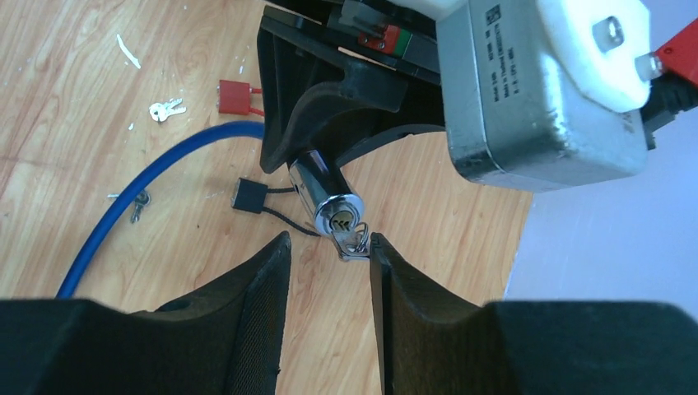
* **the smooth chrome lock cylinder width (real):** 2 cm.
* **the key at pixel column 141, row 202 distance from lens:** 35 cm.
* **the smooth chrome lock cylinder at pixel column 332, row 205 → the key at pixel column 141, row 202 length:** 28 cm.
* **the smooth chrome lock cylinder camera depth:** 16 cm.
